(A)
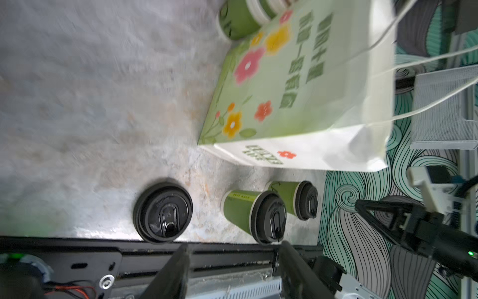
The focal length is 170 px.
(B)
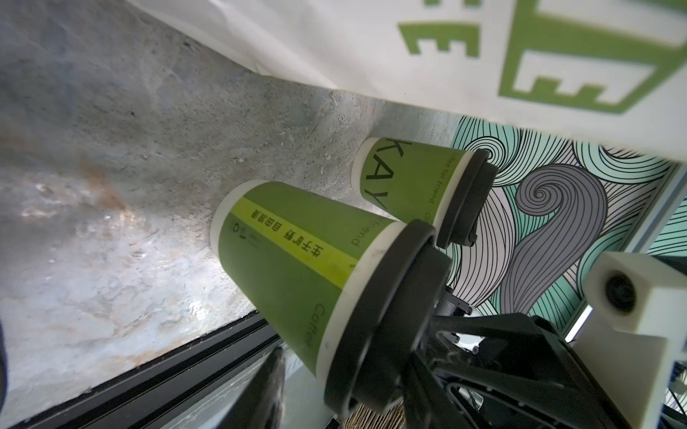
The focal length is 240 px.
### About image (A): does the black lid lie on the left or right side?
Left.

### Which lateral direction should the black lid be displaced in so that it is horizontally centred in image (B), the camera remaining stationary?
Left.

